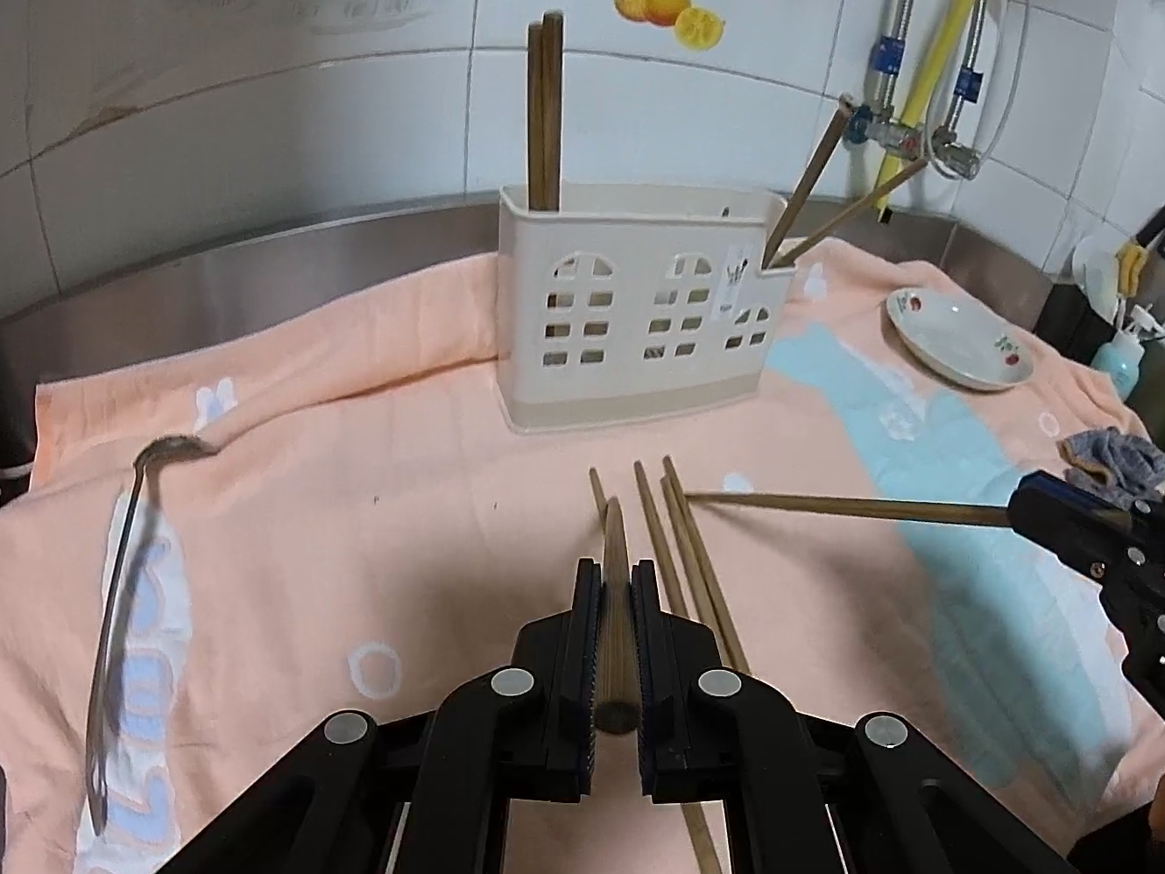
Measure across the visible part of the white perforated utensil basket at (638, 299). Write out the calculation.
Real size: about 15.3 cm
Opposite edges: (645, 186), (645, 418)
Size in pixels = 418 - 186 = 232 px
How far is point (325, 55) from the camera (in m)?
0.24
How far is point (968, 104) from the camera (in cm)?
47.4
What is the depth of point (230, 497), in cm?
25.7
